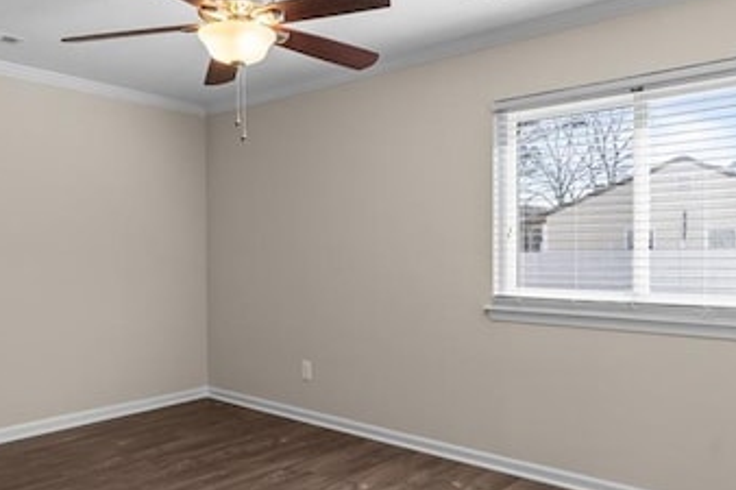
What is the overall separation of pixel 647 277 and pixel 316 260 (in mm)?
2166

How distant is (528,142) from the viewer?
3.61 m

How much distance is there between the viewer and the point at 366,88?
166 inches

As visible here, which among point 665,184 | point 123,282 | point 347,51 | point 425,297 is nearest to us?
point 347,51

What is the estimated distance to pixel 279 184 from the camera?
473cm

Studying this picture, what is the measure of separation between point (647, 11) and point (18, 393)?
427 centimetres

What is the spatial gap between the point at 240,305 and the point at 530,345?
242 cm

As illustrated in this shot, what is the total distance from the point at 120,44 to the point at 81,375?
228 centimetres

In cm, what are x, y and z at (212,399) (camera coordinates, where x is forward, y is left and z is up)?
(513, 128, -126)

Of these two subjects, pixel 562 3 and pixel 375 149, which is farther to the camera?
pixel 375 149

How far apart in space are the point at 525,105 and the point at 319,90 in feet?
5.13

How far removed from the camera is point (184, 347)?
200 inches

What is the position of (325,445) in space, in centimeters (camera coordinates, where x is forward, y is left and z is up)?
(401, 27, -127)

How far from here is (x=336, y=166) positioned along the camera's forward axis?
14.4 ft

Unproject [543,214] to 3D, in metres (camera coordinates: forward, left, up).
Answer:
(3.53, -0.95, 0.16)

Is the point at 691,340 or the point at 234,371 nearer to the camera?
the point at 691,340

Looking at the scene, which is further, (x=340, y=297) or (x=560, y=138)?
(x=340, y=297)

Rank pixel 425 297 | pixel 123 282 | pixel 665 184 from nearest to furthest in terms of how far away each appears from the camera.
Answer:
pixel 665 184 → pixel 425 297 → pixel 123 282

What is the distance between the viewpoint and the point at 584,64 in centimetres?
332

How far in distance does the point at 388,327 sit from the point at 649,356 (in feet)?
5.13

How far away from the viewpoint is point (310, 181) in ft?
14.9

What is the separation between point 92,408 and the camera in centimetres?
445

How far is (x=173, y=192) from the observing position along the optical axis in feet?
16.5
